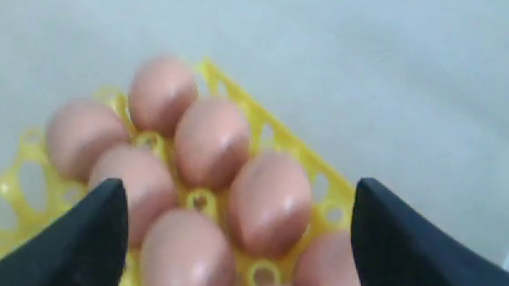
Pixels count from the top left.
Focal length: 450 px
2 inches wide hole, the brown egg near [270, 193] pass or not
A: No
B: Yes
Answer: B
What distance is the smooth tan-brown oval egg near [85, 127] from the camera at?
A: 5.0 inches
B: 9.4 inches
C: 33.6 inches
D: 17.8 inches
Answer: B
Please tell me the depth of the brown egg near [270, 193] as seen from the camera.
A: 5.3 inches
B: 8.4 inches
C: 3.3 inches
Answer: B
